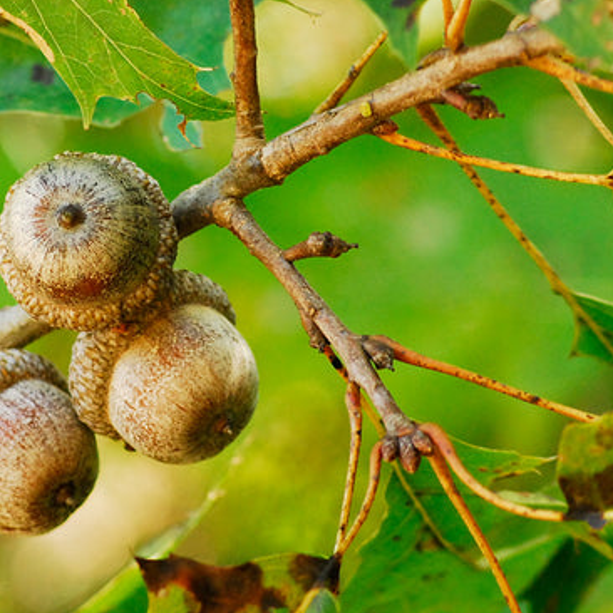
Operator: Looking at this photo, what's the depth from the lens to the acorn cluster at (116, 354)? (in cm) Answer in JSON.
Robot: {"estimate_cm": 22.2}
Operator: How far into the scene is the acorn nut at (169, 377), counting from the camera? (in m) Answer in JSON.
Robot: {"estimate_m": 0.212}
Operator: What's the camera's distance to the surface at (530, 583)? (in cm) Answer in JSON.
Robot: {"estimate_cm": 26.5}
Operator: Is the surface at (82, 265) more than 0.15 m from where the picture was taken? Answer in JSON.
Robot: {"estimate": true}
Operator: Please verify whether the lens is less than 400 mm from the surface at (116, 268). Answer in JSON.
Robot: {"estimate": true}
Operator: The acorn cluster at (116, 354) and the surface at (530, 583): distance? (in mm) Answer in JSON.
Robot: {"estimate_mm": 83}
